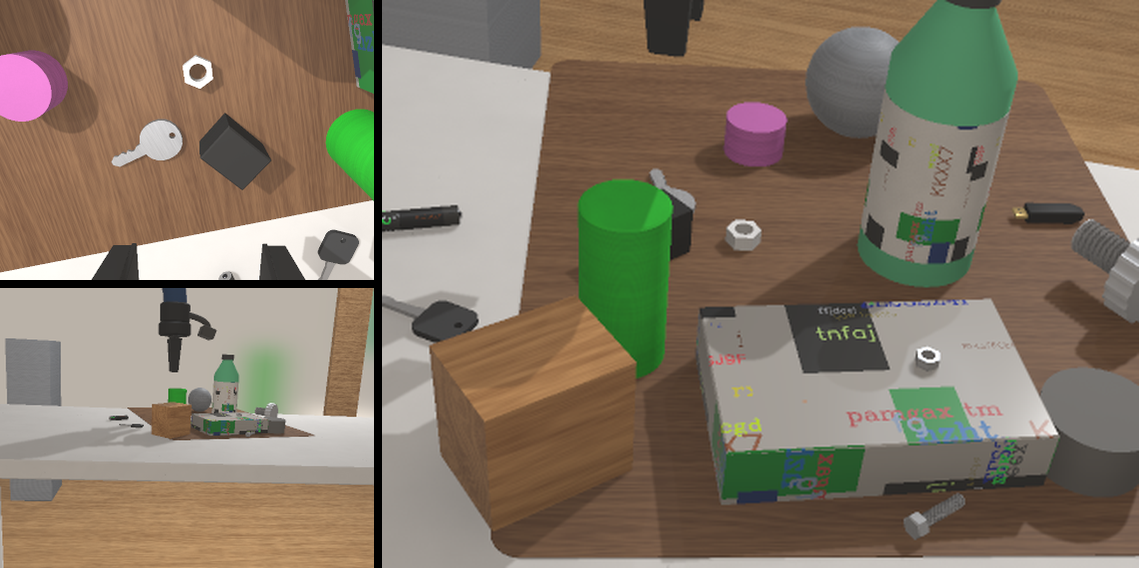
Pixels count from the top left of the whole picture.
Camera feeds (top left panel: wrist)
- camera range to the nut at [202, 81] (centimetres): 18.5
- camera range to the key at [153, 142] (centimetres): 20.5
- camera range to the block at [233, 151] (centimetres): 17.9
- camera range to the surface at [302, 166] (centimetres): 21.2
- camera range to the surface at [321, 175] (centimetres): 21.4
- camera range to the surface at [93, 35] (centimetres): 18.7
